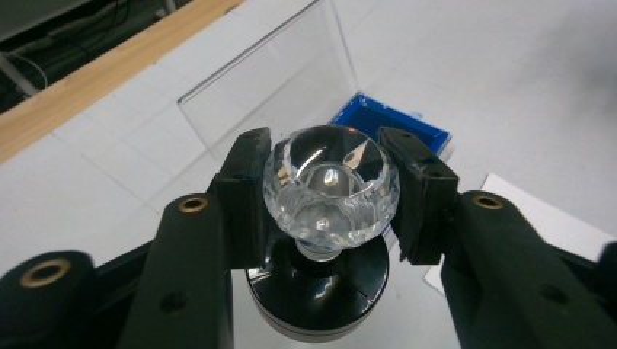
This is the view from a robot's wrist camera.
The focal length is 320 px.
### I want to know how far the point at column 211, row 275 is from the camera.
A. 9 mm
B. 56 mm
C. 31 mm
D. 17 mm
B

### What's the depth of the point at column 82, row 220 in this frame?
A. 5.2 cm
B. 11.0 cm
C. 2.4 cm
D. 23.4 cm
D

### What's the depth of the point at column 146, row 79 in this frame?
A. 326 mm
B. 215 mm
A

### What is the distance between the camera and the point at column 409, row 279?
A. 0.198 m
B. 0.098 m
A

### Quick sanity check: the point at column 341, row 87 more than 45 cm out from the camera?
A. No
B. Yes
A

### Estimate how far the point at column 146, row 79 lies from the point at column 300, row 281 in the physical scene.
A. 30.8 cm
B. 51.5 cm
A

